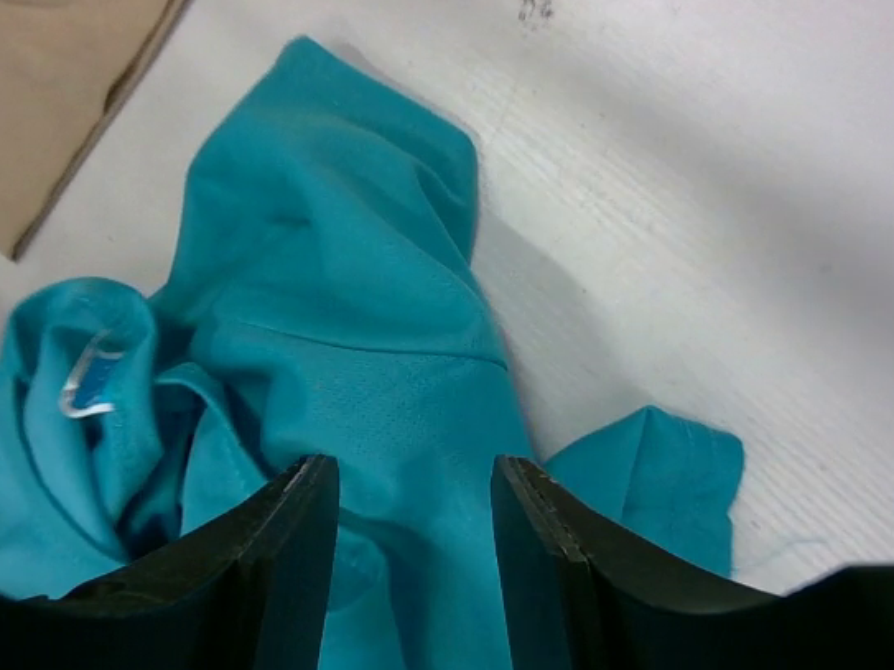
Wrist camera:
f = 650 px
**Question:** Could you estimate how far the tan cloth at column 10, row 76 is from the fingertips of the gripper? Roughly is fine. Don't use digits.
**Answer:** twenty-six centimetres

